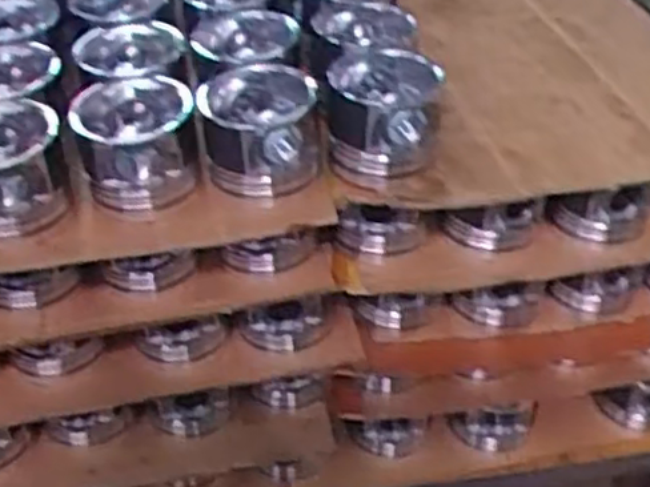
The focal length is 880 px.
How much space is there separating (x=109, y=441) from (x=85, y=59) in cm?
43.1

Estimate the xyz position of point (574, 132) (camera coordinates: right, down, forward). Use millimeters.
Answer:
(281, -125, 993)

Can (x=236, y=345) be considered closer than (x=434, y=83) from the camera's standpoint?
No

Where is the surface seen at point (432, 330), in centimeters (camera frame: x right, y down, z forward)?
(12.5, 10.2, 102.8)

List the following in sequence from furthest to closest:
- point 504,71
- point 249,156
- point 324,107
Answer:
point 504,71
point 324,107
point 249,156

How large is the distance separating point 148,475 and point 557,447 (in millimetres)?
523

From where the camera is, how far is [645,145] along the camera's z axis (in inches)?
37.96

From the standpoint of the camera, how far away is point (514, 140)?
0.938m

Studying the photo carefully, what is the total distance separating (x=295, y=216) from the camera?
839 millimetres

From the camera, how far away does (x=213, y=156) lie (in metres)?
0.837

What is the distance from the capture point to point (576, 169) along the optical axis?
0.924m

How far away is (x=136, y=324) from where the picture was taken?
0.903 m

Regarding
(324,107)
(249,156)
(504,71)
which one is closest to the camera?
(249,156)

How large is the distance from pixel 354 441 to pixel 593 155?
458 mm

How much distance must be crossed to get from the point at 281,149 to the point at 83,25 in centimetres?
29.0

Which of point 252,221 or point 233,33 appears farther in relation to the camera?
point 233,33

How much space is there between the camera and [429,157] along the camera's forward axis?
855 millimetres

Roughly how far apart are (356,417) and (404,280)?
0.232 m

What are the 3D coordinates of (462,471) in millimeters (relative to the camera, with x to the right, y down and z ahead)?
(178, 294, 1137)

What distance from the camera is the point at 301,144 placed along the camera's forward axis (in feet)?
2.700

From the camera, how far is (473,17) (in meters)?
1.182

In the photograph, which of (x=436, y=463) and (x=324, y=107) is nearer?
(x=324, y=107)

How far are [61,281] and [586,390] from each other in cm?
65.7
